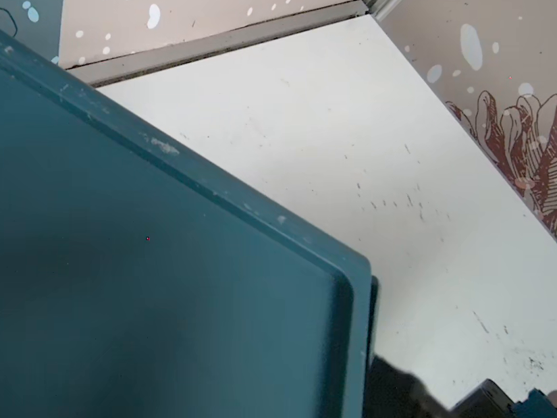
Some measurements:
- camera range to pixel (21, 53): 130 mm
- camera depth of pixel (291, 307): 150 mm
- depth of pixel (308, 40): 624 mm
